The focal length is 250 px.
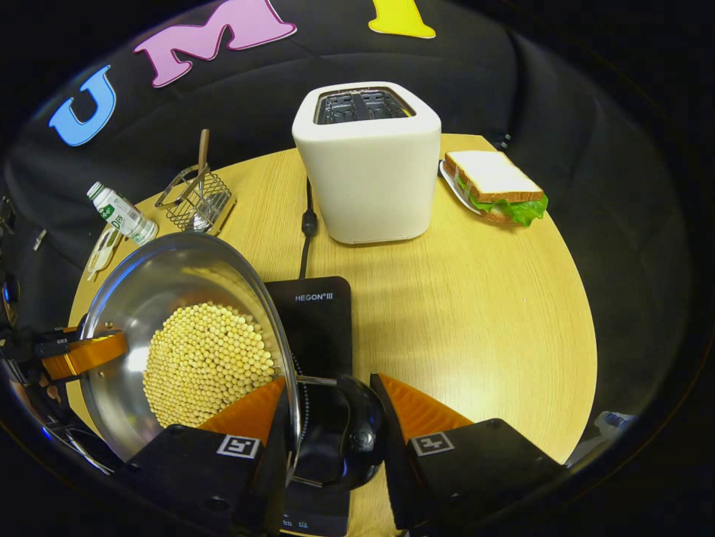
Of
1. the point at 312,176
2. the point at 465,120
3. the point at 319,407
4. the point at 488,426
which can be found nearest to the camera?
the point at 488,426

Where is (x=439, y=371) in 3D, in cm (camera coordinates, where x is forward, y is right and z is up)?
(18.6, 7.4, -10.1)

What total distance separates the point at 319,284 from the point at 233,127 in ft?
1.865

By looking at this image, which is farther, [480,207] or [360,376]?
[480,207]

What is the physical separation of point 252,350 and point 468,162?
346mm

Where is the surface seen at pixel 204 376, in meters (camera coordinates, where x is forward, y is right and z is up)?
(0.157, -0.130, -0.107)

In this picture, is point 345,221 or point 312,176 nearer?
point 312,176

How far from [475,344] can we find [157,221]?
2.079 feet

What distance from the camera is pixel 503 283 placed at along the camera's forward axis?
220mm

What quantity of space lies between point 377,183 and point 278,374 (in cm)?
18.4

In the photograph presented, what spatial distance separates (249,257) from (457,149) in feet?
1.364

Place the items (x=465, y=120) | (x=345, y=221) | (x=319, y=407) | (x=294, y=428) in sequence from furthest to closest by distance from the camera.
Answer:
(x=465, y=120), (x=345, y=221), (x=319, y=407), (x=294, y=428)

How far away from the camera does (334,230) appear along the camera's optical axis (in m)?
0.253

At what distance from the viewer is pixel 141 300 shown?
0.172m

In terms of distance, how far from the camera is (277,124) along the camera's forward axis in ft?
1.584

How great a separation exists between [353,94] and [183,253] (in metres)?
0.275

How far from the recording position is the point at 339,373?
6.46 inches

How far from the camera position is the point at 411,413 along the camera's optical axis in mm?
88

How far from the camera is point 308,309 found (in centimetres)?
19.7

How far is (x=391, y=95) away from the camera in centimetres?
19.1

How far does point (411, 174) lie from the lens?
0.581 ft

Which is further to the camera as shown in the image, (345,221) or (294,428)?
(345,221)

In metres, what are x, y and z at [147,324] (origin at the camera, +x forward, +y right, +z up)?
(0.178, -0.224, -0.069)
